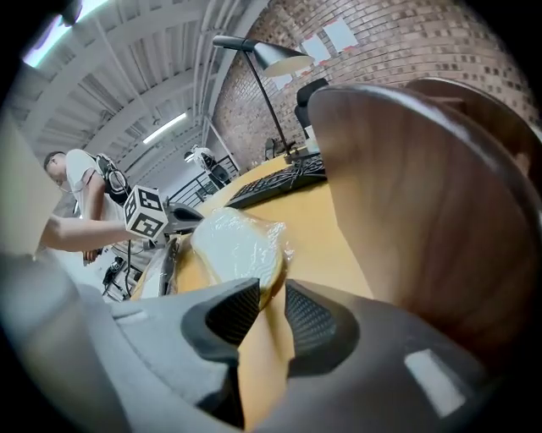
Camera distance of the spot at pixel (x=264, y=112)?
A. 99.5 centimetres B. 55.0 centimetres C. 179.7 centimetres D. 30.4 centimetres
C. 179.7 centimetres
Work out how far the spot at pixel (x=280, y=318) is from the camera's viewpoint.
A. 9.3 centimetres B. 17.5 centimetres C. 4.9 centimetres
A. 9.3 centimetres
depth from camera for the spot at pixel (x=257, y=128)
A. 441.2 centimetres B. 224.1 centimetres C. 1709.5 centimetres D. 868.4 centimetres
B. 224.1 centimetres
